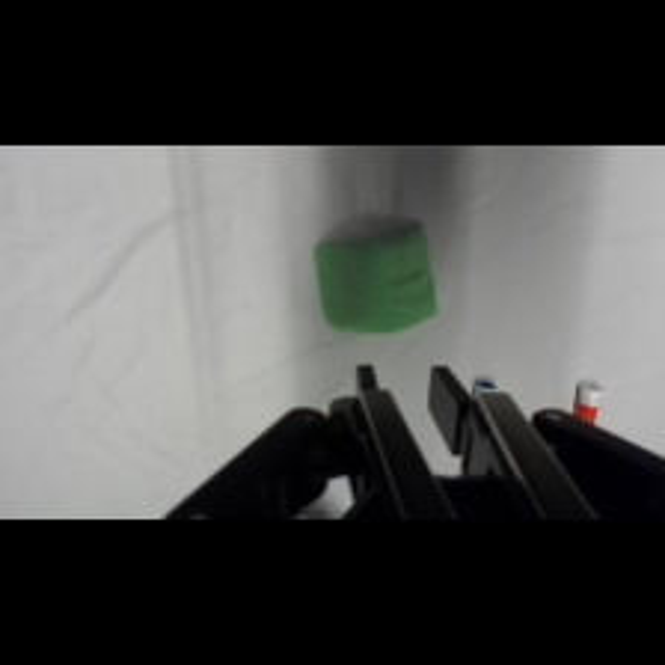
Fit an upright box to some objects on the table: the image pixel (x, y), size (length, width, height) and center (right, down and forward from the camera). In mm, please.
green cloth cube: [384, 286]; [98, 83, 31]; [39, -42, 315] mm

